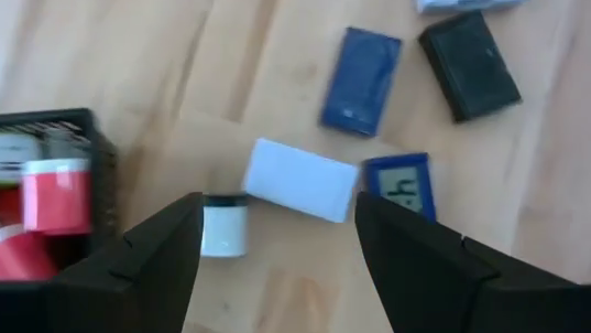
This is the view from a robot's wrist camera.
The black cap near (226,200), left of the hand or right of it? left
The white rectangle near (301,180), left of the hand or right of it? right
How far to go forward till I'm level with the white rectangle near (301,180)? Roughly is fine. 9cm
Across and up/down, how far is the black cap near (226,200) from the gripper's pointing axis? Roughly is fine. 2cm to the left, 4cm down
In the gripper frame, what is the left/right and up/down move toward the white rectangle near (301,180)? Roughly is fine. 2cm to the right, 4cm down
